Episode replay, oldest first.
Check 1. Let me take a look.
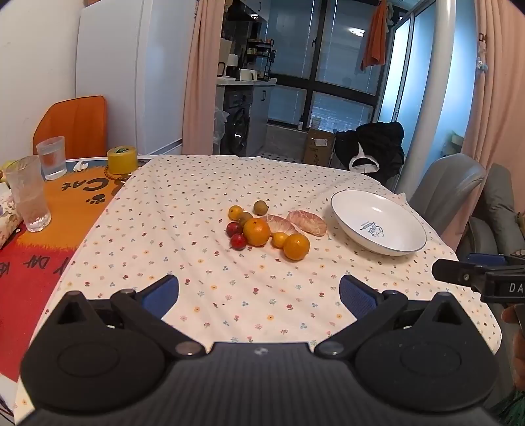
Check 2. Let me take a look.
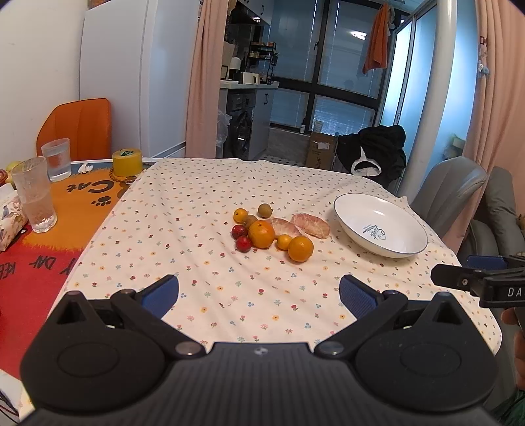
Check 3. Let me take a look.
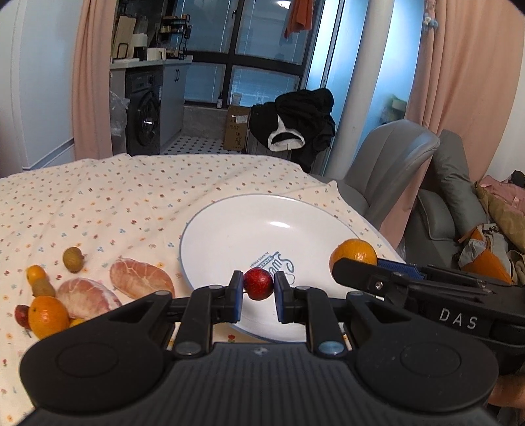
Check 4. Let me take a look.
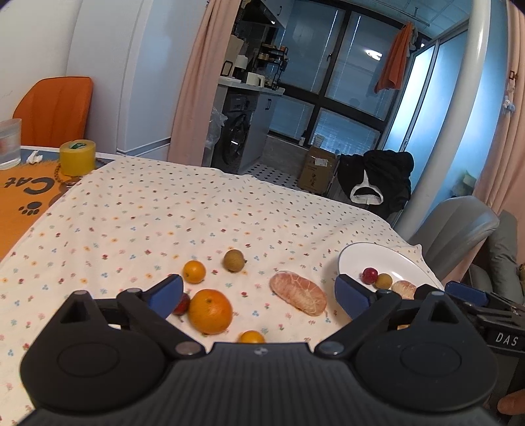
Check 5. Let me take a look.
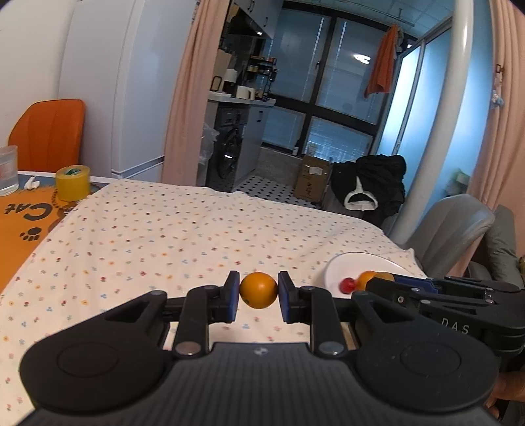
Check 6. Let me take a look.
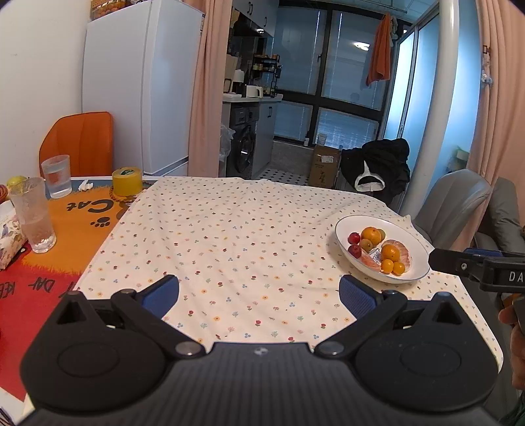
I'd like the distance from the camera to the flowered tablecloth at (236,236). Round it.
about 0.45 m
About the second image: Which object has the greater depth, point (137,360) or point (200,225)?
point (200,225)
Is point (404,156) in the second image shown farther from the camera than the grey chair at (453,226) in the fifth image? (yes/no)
yes
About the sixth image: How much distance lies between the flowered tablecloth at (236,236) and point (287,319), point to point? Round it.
about 0.19 m
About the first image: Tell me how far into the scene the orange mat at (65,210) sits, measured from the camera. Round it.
about 0.37 m
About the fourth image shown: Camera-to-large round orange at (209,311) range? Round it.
about 0.20 m
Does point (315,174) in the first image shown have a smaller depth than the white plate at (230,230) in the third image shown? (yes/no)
no
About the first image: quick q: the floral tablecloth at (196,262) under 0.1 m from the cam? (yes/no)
no
